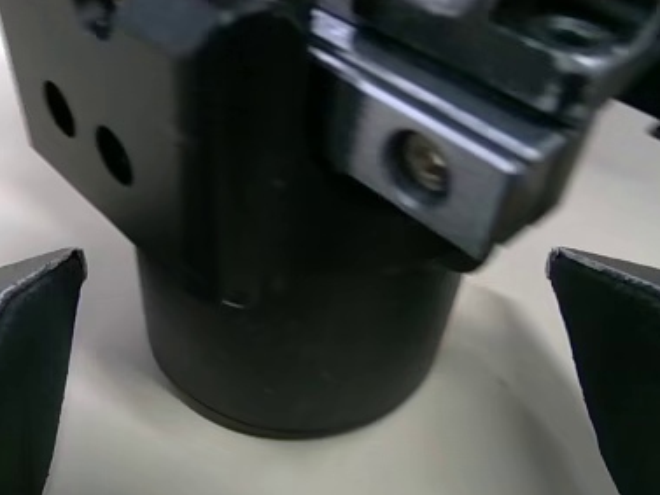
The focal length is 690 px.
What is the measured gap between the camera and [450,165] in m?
0.055

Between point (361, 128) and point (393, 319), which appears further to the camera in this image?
point (393, 319)

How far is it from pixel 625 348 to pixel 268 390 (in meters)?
0.043

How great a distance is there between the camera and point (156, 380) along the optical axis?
0.101 m

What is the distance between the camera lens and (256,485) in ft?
0.298

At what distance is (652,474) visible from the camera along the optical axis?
79mm

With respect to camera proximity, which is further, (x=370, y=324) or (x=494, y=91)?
(x=370, y=324)

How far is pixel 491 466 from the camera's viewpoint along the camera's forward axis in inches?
3.78

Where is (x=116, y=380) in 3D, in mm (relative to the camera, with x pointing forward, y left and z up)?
(100, 31, -19)

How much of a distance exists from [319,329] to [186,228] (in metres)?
0.026

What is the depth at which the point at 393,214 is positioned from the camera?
70mm

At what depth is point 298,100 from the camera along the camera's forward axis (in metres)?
0.058

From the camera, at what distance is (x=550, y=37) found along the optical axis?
0.054 metres

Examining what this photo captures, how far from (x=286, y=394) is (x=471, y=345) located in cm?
3.4

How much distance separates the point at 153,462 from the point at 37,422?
0.017 metres

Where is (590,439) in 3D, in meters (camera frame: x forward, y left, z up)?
(0.101, -0.036, -0.027)

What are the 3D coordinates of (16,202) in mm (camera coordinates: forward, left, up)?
(122, 58, 8)

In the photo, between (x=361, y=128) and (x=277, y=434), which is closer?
(x=361, y=128)

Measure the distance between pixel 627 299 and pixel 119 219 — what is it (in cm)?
5.7

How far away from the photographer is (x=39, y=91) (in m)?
0.067

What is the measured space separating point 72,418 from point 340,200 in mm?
54
